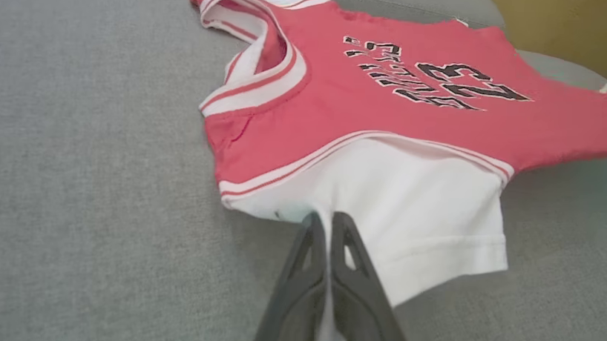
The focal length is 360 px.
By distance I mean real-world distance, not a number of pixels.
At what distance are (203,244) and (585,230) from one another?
0.297 metres

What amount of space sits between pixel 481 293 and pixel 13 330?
23.6 cm

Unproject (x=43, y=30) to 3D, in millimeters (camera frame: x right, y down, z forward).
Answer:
(-185, -99, 271)

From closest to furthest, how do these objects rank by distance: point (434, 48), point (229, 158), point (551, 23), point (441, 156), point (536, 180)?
1. point (441, 156)
2. point (229, 158)
3. point (536, 180)
4. point (434, 48)
5. point (551, 23)

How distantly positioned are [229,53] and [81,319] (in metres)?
0.220

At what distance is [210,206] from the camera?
0.200 meters

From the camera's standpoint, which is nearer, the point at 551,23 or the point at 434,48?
the point at 434,48

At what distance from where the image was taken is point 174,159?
21.4 cm

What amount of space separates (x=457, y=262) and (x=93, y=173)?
0.184m

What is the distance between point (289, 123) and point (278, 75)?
5.0cm

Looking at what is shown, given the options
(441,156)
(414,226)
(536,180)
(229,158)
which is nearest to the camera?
(414,226)

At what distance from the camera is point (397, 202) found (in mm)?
148

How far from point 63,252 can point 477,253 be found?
0.182 m

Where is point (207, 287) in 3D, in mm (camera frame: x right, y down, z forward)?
(-46, 56, 173)

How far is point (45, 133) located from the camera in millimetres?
206

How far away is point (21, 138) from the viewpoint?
20.1 cm

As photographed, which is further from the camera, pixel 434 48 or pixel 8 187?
pixel 434 48

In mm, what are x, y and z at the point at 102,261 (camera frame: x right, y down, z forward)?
(-92, 42, 168)

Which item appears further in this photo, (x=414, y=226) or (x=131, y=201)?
(x=131, y=201)

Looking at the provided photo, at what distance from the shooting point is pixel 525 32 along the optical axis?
750 mm

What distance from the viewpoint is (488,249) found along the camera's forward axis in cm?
14.7

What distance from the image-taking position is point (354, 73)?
11.93 inches

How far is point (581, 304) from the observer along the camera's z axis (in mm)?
231
